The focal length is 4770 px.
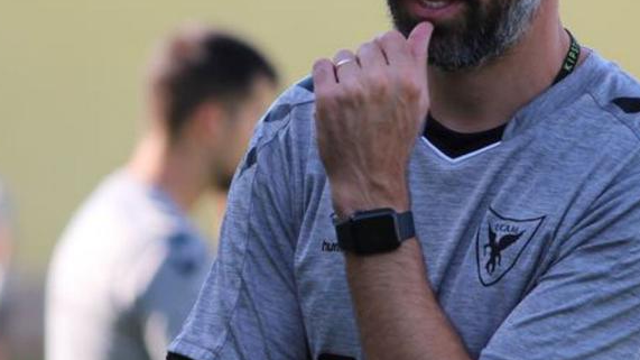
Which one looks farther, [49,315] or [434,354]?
[49,315]

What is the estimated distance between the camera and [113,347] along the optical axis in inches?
450

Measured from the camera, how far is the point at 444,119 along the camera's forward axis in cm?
703

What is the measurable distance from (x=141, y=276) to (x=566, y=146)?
4582 millimetres

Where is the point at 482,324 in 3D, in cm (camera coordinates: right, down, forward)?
(23, 20, 675)

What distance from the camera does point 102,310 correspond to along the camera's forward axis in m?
11.5

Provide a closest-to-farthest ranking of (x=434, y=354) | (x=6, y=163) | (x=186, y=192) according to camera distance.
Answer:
(x=434, y=354) → (x=186, y=192) → (x=6, y=163)

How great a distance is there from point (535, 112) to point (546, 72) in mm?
133

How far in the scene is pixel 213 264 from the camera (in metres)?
7.34

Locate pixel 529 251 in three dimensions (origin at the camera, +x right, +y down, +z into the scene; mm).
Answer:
(297, 102, 6747)

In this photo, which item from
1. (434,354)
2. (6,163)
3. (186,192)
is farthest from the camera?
(6,163)

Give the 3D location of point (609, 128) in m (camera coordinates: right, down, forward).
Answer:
(0.42, -0.07, 6.91)

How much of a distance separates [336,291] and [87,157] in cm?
3957

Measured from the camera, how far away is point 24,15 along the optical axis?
46.8 m

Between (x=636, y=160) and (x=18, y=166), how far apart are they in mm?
39733

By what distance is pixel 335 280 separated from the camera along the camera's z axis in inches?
270

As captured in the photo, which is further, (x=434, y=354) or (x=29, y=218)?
(x=29, y=218)

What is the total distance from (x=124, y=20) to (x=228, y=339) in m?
39.9

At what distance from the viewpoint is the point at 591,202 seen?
677cm

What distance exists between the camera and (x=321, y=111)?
6696 millimetres

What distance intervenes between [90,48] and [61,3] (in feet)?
1.77

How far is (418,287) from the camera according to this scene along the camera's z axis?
6.50m

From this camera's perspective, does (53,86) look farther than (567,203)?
Yes
